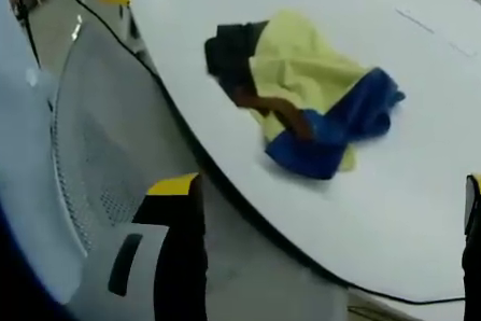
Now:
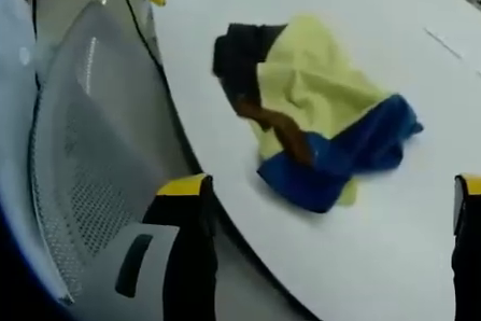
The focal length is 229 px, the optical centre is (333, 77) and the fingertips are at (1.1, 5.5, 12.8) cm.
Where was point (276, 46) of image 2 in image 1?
[262, 41]
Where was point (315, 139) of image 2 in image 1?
[312, 115]
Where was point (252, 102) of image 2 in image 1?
[249, 93]
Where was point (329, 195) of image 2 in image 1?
[331, 163]
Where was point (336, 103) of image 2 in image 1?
[324, 83]
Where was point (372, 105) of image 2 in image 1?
[357, 80]
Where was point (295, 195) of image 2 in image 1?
[301, 167]
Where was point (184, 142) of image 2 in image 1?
[192, 139]
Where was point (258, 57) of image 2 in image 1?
[248, 52]
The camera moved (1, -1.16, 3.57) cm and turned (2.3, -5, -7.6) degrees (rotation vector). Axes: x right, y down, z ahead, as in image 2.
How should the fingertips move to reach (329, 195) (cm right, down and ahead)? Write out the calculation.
In image 1: (331, 163)
Lens distortion: too large to triangulate
Depth by eye ~ 21.3 cm
Right of the camera ~ -0.4 cm
Down from the camera ~ 12.1 cm
Offset = (right, down, depth) - fingertips = (-0.4, 12.1, 21.3) - (1.1, 5.5, 12.8) = (-1.5, 6.6, 8.5) cm
Between the fingers? no
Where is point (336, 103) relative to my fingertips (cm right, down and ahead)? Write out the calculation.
In image 1: (324, 83)
Lens distortion: small
With the camera's turn undone = (324, 83) rotated by (-2.3, 5, 7.6) degrees = (343, 92)
Shift in y = 92 - 103 = -11 px
Pixels from centre = 92 - 77 = 15 px
Depth = (focal length * move down - pixels from centre * move ahead) / shift = (229 * (-1.16) - 15 * 3.57) / (-11) = (-265.64 - 53.55) / (-11) = -319.19 / (-11) = 29.0 cm
Right of the camera = (x - centre x) * depth / focal length = (336 - 333) * 29.0 / 229 = 0.4 cm
Down from the camera = (y - centre y) * depth / focal length = (103 - 77) * 29.0 / 229 = 3.3 cm
Offset = (right, down, depth) - fingertips = (0.4, 3.3, 29.0) - (1.1, 5.5, 12.8) = (-0.7, -2.2, 16.2) cm
Between the fingers? no
